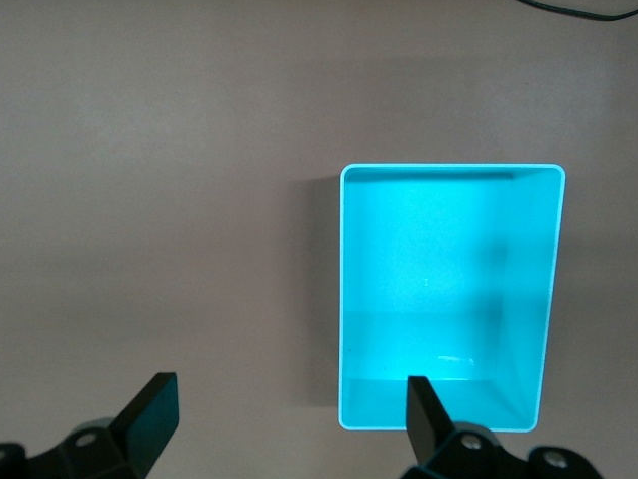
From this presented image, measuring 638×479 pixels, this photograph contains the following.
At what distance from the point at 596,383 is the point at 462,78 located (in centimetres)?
47.1

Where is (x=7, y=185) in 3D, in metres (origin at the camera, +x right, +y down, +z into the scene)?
(-0.427, -0.074, 0.533)

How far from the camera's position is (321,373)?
1.864 ft

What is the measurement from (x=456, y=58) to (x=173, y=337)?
53.8cm

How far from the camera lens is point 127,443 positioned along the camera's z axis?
113 millimetres

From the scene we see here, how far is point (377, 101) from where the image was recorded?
19.56 inches

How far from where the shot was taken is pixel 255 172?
51.9cm

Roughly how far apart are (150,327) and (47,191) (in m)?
0.234

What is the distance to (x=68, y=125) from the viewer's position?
51.6 centimetres

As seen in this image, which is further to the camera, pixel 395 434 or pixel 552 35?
pixel 395 434

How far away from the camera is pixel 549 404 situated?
0.565m

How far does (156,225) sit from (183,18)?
0.268m

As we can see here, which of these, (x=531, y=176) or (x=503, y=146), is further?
(x=503, y=146)

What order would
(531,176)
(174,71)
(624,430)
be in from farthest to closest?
1. (624,430)
2. (174,71)
3. (531,176)

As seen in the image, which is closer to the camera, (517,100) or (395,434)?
(517,100)

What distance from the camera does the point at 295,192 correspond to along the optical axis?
522 millimetres

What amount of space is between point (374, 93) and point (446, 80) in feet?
0.304

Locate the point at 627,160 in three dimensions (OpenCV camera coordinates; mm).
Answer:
(400, -103, 499)

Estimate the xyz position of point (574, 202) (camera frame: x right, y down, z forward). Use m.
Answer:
(0.339, -0.049, 0.511)

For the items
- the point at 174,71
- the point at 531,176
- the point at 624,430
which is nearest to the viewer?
the point at 531,176

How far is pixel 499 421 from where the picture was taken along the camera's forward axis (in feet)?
1.559

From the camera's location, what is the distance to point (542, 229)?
17.56 inches

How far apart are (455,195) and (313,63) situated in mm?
251
